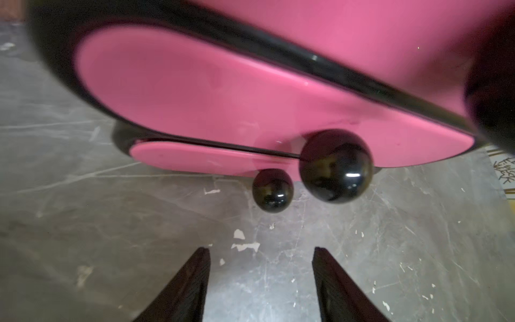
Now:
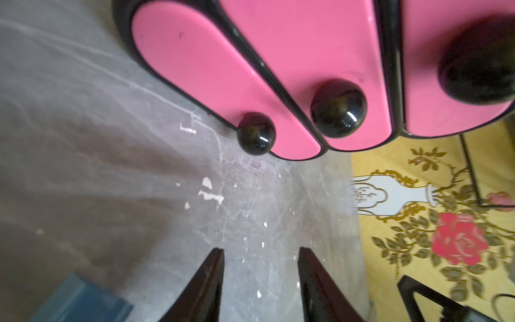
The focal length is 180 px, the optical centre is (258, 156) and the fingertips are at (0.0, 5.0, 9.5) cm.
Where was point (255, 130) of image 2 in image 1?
[266, 190]
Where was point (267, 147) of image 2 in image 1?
[284, 201]
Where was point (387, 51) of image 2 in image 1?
[365, 92]
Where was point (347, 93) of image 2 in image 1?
[331, 151]
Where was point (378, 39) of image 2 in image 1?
[338, 90]
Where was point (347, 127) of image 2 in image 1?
[350, 188]
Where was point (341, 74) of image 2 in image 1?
[324, 125]
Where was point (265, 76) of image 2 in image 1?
[251, 150]
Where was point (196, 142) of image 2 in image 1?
[221, 199]
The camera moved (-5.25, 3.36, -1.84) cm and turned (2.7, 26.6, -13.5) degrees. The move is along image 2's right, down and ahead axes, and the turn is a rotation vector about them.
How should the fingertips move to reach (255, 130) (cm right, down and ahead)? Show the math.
In image 1: (266, 190)
Lens distortion: small
Without the rotation = (266, 190) rotated by (-2.7, -26.6, 13.5) degrees = (167, 193)
Shift in x = 167 - 255 = -88 px
Pixels from centre = 167 - 258 = -91 px
Depth = (focal length * move right - pixels from centre * move ahead) / shift = (180 * (-5.25) - (-91) * (-1.84)) / (-88) = (-945 - 167.44) / (-88) = -1112.44 / (-88) = 12.6 cm
Right of the camera = (x - centre x) * depth / focal length = (255 - 258) * 12.6 / 180 = -0.2 cm
Down from the camera = (y - centre y) * depth / focal length = (130 - 156) * 12.6 / 180 = -1.8 cm
Offset = (right, down, depth) - fingertips = (-0.2, -1.8, 12.6) - (0.0, 5.0, 9.5) = (-0.2, -6.8, 3.1) cm
If I closed now, would that point be between the fingertips? no
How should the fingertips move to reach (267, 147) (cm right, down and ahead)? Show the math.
In image 1: (284, 201)
Lens distortion: small
Without the rotation = (284, 201) rotated by (-2.7, -26.6, 13.5) degrees = (185, 208)
Shift in x = 185 - 267 = -82 px
Pixels from centre = 185 - 258 = -73 px
Depth = (focal length * move right - pixels from centre * move ahead) / shift = (180 * (-5.25) - (-73) * (-1.84)) / (-82) = (-945 - 134.32) / (-82) = -1079.32 / (-82) = 13.2 cm
Right of the camera = (x - centre x) * depth / focal length = (267 - 258) * 13.2 / 180 = 0.7 cm
Down from the camera = (y - centre y) * depth / focal length = (147 - 156) * 13.2 / 180 = -0.7 cm
Offset = (right, down, depth) - fingertips = (0.7, -0.7, 13.2) - (0.0, 5.0, 9.5) = (0.7, -5.7, 3.7) cm
If I closed now, would that point be between the fingertips? no
